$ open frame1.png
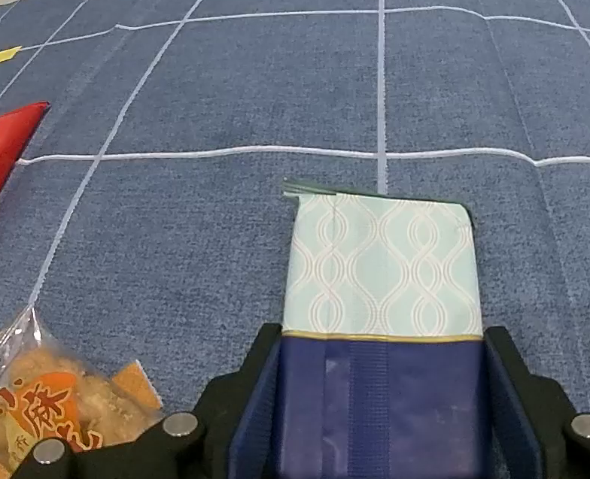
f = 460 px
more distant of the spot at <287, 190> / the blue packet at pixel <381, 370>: the spot at <287, 190>
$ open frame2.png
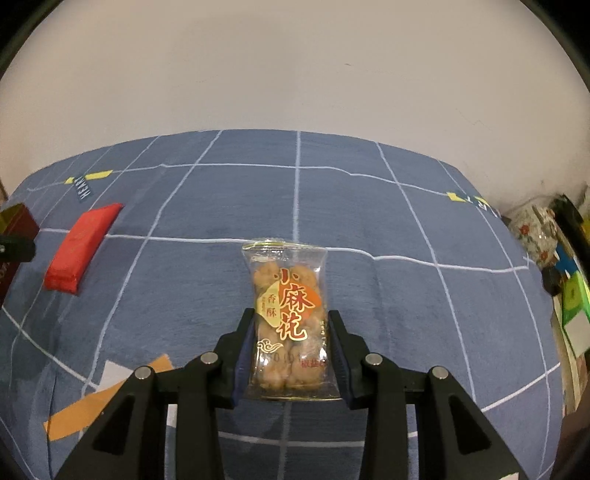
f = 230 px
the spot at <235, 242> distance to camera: 6.6 inches
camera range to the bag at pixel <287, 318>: 4.3 inches
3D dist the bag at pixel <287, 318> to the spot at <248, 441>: 2.7 inches
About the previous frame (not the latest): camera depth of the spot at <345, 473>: 3.6 inches
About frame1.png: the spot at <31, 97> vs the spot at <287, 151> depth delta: 2.6 inches
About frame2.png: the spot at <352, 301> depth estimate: 5.5 inches
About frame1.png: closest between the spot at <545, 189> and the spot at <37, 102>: the spot at <545, 189>
